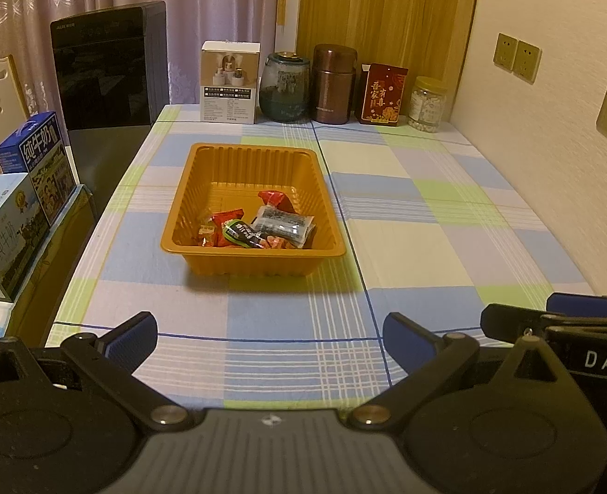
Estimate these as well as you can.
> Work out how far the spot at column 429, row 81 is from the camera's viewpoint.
83.3 cm.
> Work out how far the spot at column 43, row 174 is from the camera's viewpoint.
74.9 cm.
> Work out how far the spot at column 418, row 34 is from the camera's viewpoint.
79.2 cm.
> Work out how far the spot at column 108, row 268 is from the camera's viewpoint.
40.9 cm.
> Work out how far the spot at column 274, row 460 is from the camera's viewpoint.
5.0 cm.
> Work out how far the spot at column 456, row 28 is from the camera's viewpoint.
78.0 cm.
